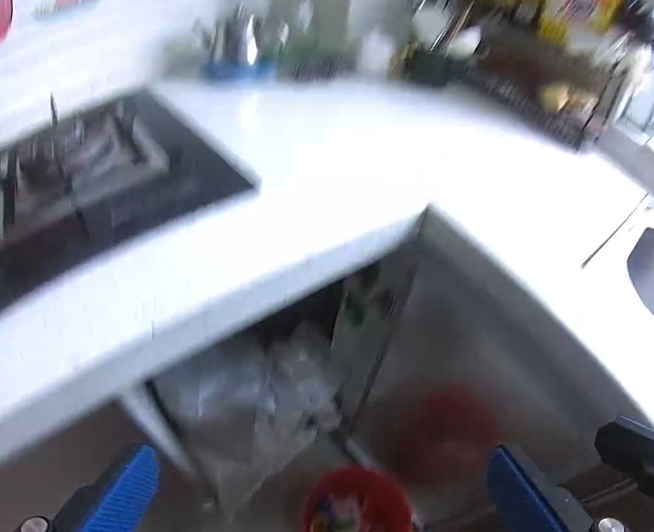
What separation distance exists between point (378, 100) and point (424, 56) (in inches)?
6.24

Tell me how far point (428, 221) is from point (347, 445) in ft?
2.31

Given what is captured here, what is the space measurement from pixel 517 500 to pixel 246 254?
0.858ft

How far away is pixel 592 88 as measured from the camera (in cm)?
58.5

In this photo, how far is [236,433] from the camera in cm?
68.7

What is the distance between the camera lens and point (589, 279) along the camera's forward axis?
329mm

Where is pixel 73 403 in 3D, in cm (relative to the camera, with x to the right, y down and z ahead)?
(-19.0, 9.4, 22.9)

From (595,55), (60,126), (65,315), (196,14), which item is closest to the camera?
(65,315)

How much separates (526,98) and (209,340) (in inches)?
27.17

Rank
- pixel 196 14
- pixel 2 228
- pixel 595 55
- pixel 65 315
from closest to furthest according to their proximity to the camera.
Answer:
pixel 65 315
pixel 2 228
pixel 595 55
pixel 196 14

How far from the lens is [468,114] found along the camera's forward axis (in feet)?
1.95

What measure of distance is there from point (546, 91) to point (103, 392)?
30.67 inches

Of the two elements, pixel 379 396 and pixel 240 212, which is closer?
pixel 240 212

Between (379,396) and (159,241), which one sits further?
(379,396)

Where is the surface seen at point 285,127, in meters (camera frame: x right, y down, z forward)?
(-0.052, -0.177, 0.468)

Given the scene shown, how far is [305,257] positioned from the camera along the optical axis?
12.25 inches

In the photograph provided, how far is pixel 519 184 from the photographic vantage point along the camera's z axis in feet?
1.46

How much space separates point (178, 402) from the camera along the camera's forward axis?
1.759 feet

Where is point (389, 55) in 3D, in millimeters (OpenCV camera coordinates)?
(114, -391, 632)

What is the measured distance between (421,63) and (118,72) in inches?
21.15

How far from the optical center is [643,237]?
444mm

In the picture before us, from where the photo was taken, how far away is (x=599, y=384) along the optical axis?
10.46 inches

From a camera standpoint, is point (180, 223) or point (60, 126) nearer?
point (180, 223)
